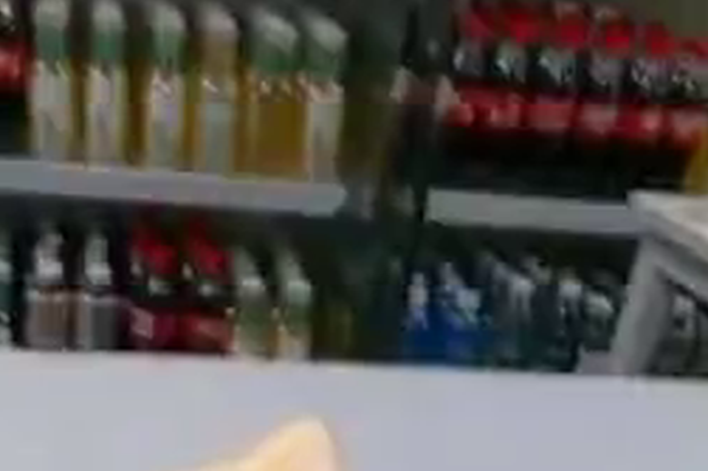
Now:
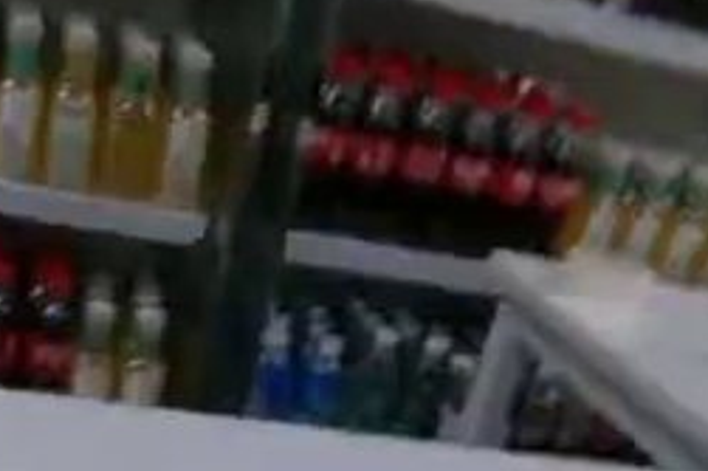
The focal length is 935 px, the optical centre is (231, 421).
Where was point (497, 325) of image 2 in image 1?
[641, 264]
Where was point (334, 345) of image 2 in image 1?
[470, 298]
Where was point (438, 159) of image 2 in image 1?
[567, 107]
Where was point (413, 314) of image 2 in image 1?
[543, 261]
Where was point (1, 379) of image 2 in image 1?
[164, 357]
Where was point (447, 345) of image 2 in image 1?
[580, 288]
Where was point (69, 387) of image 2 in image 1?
[226, 359]
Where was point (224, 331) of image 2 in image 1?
[368, 297]
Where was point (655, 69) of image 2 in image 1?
out of view
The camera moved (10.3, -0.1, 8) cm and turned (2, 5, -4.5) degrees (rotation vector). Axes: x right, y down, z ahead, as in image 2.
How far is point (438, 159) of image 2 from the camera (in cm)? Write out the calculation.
Match in image 1: (567, 107)
Lens distortion: small
With the camera's turn undone = (567, 107) rotated by (-2, -5, 4.5) degrees = (496, 174)
Parallax in x = 496 − 438 = 58 px
Pixels from centre = 496 − 231 = 265 px
Depth = (focal length × move right − pixels from centre × move ahead) ÷ parallax = (935 × 10.3 − 265 × 8) ÷ 58 = (9630.5 − 2120) ÷ 58 = 7510.5 ÷ 58 = 129.5 cm
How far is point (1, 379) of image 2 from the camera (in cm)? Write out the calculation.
Match in image 1: (164, 357)
Lens distortion: small
With the camera's turn undone = (164, 357) rotated by (-2, -5, 4.5) degrees = (86, 381)
Parallax in x = 86 − 1 = 85 px
Pixels from centre = 86 − 231 = -145 px
Depth = (focal length × move right − pixels from centre × move ahead) ÷ parallax = (935 × 10.3 − (-145) × 8) ÷ 85 = (9630.5 − (-1160)) ÷ 85 = 10790.5 ÷ 85 = 126.9 cm
